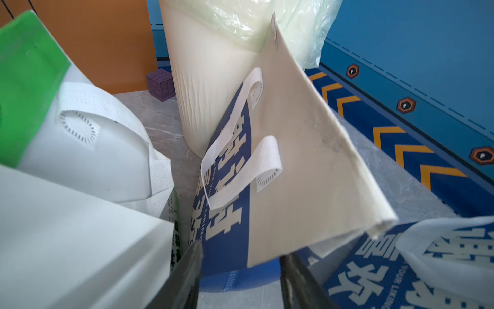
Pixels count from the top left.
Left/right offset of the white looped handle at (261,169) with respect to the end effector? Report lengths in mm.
12mm right
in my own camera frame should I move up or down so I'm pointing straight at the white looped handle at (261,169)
up
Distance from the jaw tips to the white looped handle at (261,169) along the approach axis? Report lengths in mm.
30mm
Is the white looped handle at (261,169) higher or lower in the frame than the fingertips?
higher
